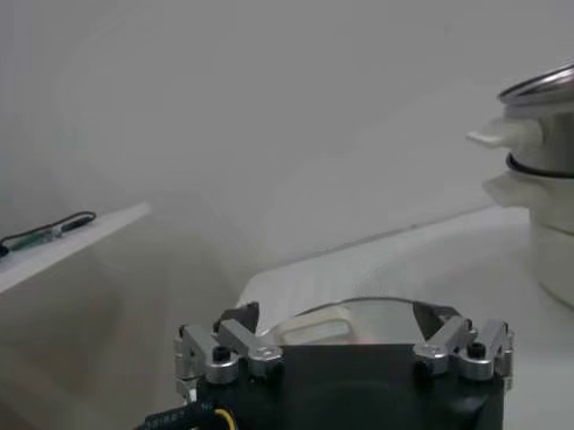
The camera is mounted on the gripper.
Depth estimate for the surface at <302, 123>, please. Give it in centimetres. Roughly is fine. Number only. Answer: 70
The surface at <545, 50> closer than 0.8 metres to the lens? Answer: yep
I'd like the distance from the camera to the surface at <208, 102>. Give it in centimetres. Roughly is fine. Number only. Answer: 72
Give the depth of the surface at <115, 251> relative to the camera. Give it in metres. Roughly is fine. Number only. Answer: 0.84
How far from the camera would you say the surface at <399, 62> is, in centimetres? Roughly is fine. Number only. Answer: 65
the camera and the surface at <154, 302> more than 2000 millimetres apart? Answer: nope
